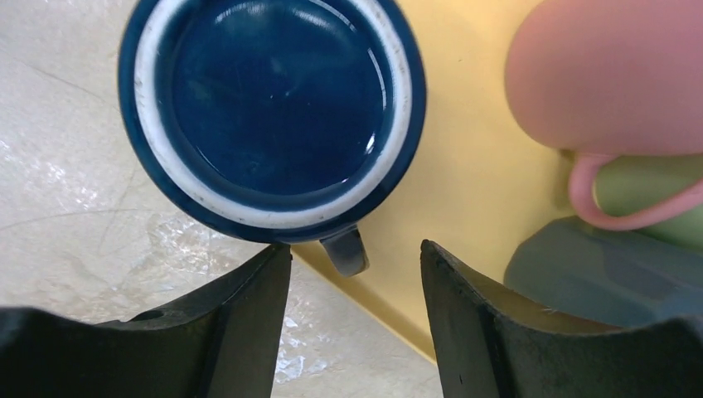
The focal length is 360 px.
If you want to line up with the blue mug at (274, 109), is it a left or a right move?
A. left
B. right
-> A
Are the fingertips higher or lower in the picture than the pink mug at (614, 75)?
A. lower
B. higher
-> A
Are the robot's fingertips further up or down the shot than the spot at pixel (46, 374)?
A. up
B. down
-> A
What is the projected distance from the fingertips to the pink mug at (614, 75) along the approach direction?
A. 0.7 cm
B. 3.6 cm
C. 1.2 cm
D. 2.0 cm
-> B
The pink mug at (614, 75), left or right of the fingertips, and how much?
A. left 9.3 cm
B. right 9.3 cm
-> B
